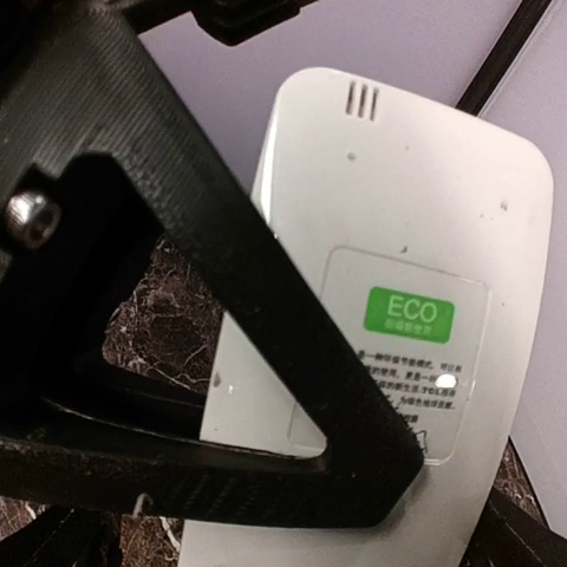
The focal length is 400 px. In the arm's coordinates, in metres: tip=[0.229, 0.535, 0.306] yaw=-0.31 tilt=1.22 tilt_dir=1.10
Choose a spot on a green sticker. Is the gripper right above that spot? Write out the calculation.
Green sticker: at (401, 313)
Going straight down, the gripper lands at: (282, 489)
Gap right in the image ~ -0.006 m, ignoring height (the point only appears right of the landing spot because of the viewpoint)
Gap up in the image ~ 0.010 m
Image right, in the arm's axes = (cos(yaw), sin(yaw)) = (cos(-0.31), sin(-0.31)) = (0.952, -0.305)
Image up, in the arm's axes = (-sin(yaw), cos(yaw)) = (0.305, 0.952)
Move = gap right * image right + gap up * image up = -0.006 * (0.952, -0.305) + 0.010 * (0.305, 0.952) = (-0.003, 0.011) m
Target = tip + move = (0.229, 0.535) + (-0.003, 0.011) = (0.226, 0.546) m
Length of the move = sqrt((-0.003)**2 + 0.011**2) = 0.011 m
Lined up (within 0.02 m)? 0.011 < 0.02, so yes
